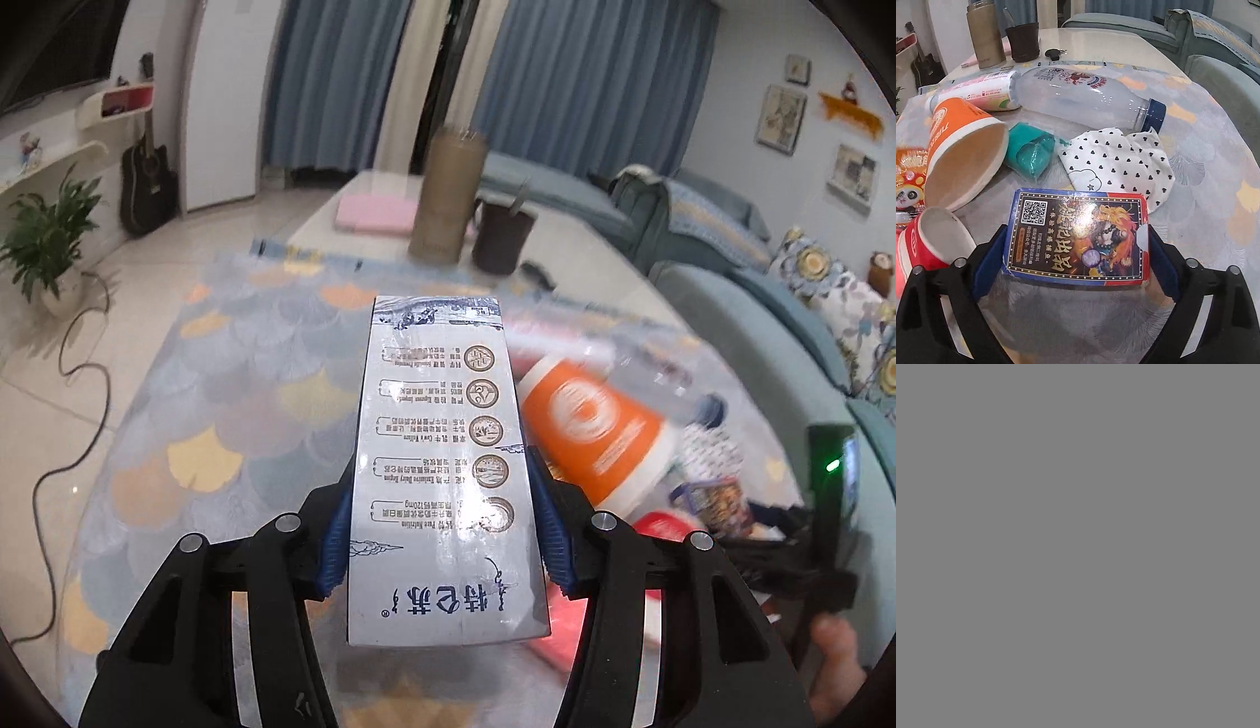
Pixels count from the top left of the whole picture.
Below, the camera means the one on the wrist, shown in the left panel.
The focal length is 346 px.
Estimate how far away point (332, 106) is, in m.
1.521
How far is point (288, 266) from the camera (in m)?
0.359
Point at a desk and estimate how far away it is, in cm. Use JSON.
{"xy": [223, 425], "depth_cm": 19.5}
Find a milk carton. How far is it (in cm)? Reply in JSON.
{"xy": [440, 465], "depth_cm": 10.1}
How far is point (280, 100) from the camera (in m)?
1.427
